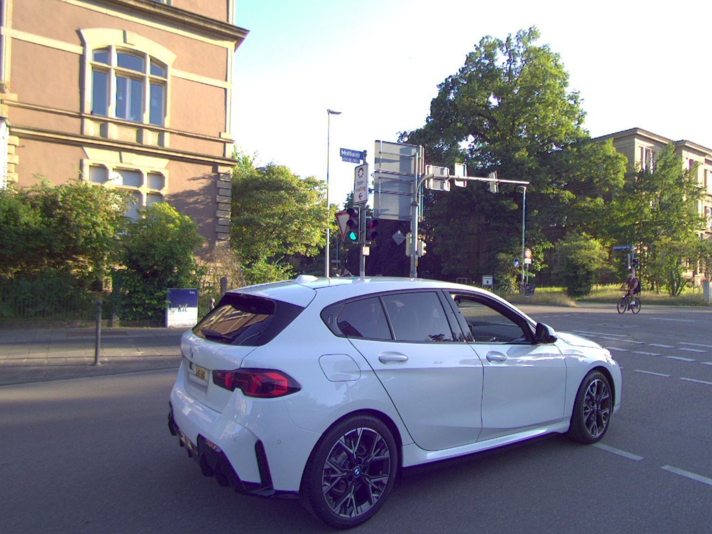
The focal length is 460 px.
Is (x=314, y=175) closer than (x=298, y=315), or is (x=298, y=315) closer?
(x=298, y=315)

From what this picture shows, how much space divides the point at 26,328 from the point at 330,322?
1092 cm

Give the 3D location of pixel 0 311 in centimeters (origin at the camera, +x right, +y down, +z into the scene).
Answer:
(-890, 108, 1144)

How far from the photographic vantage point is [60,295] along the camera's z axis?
490 inches

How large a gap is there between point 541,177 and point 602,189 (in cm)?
1255

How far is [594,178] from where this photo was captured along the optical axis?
4680 cm

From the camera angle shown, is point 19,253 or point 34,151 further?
point 34,151

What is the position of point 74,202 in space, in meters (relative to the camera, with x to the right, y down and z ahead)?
(-7.81, -1.72, 12.70)

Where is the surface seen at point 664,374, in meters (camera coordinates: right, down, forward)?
(4.80, 1.61, 7.14)

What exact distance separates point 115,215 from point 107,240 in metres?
0.92

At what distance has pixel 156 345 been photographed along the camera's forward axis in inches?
372

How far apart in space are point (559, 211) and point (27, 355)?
44.7m

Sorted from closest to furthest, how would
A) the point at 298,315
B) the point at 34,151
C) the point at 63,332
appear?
the point at 298,315, the point at 63,332, the point at 34,151

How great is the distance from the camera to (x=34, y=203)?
466 inches

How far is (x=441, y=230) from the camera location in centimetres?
4420

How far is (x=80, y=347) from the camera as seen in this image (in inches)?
341

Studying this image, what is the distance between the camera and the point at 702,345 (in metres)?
10.3

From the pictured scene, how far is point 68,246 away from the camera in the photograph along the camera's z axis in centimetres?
1474

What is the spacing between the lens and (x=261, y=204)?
718 inches

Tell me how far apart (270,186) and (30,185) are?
28.1ft

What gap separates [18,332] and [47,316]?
4.04ft

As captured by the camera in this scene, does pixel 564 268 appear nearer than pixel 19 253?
No

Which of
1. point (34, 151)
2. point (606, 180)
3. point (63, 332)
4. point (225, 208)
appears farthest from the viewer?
point (606, 180)
